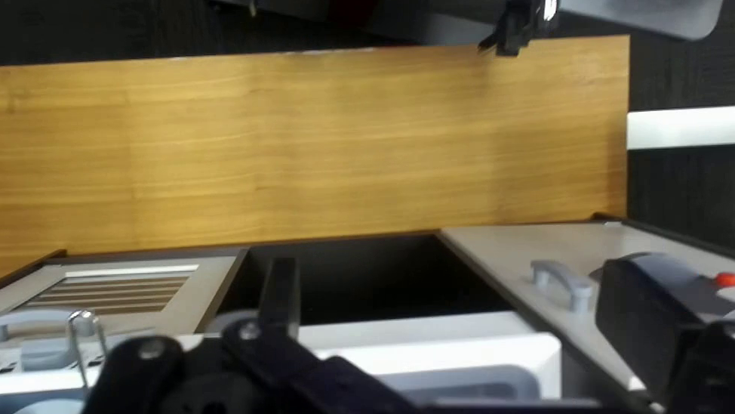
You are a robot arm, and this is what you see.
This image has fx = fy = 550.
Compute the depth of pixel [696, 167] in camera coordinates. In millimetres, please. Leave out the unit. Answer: 1240
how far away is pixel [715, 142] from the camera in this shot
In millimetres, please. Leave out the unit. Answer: 1201
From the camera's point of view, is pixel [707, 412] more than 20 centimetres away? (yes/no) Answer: No.
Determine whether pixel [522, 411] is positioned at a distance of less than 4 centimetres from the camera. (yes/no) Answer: No.
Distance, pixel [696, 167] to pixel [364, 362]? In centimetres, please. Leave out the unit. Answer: 112.5
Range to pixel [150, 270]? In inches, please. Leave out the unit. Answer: 29.4
